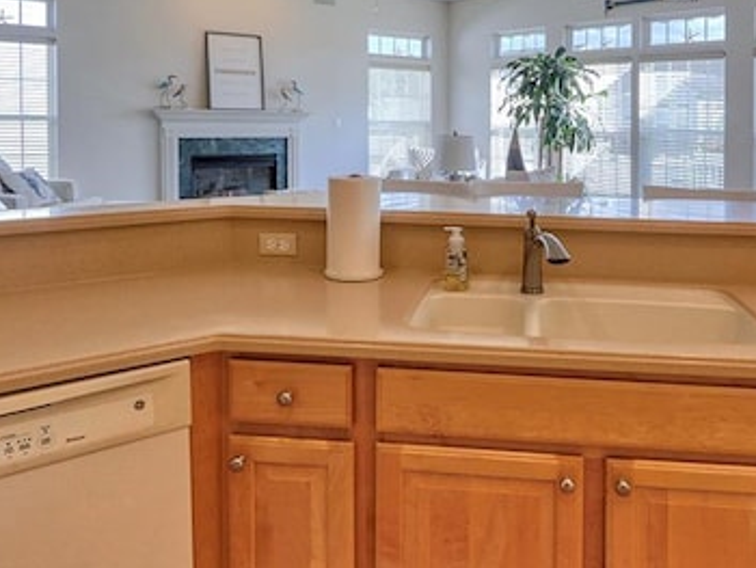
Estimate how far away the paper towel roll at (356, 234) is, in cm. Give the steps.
Edge pixels: (353, 175), (353, 282)
Real span: about 28.7 cm
Span in pixels = 282 - 175 = 107 px
Focal length: about 850 px
Distance from the camera = focal length * real span / span in pixels = 850 * 28.7 / 107 = 228.0 cm
